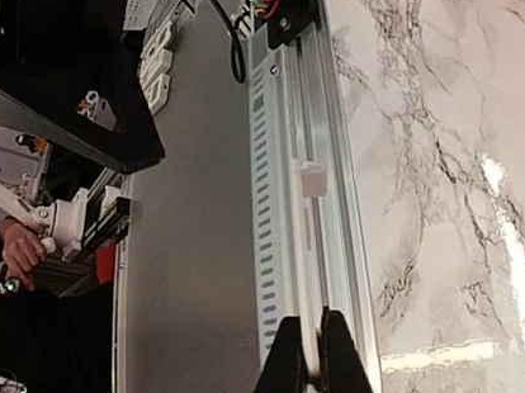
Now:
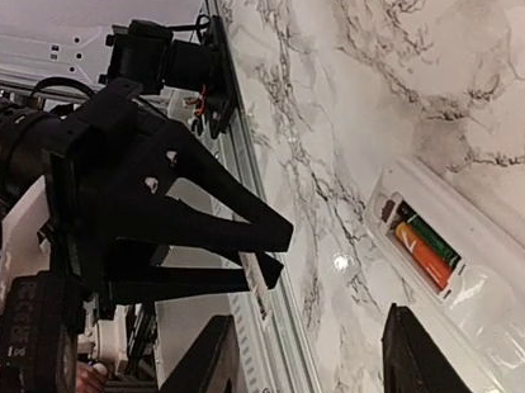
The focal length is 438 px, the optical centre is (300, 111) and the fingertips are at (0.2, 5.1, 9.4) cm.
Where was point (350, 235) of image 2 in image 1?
[483, 235]
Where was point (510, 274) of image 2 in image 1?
out of view
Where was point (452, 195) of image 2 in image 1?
out of view
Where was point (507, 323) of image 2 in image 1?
out of view
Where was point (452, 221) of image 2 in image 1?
out of view
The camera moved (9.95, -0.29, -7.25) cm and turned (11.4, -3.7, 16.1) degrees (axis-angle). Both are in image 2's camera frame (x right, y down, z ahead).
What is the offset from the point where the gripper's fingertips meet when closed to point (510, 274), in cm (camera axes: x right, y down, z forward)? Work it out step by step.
Same point in image 1: out of view, so can't triangulate
Estimated depth: about 14.2 cm
Right of the camera: about 7.8 cm
Down from the camera: about 6.0 cm
From the fingertips = (right, down, depth) - fingertips = (7.8, 6.0, 14.2) - (0.2, 5.1, 9.4) = (7.6, 0.9, 4.8) cm
Between the fingers? no
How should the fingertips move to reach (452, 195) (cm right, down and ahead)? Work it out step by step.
Same point in image 1: out of view, so can't triangulate
Estimated depth: about 18.5 cm
Right of the camera: about 6.7 cm
Down from the camera: about 3.8 cm
From the fingertips = (right, down, depth) - fingertips = (6.7, 3.8, 18.5) - (0.2, 5.1, 9.4) = (6.5, -1.3, 9.1) cm
Between the fingers? no
